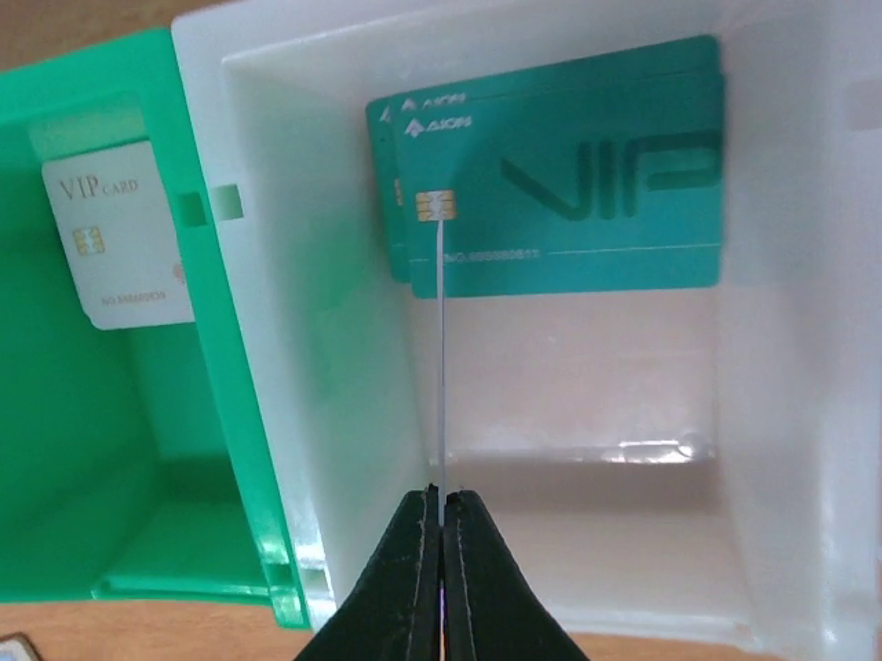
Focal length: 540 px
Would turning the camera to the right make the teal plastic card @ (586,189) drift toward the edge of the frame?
no
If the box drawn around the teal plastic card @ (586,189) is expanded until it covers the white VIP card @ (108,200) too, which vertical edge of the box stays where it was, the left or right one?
right
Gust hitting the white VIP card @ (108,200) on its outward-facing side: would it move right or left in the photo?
right
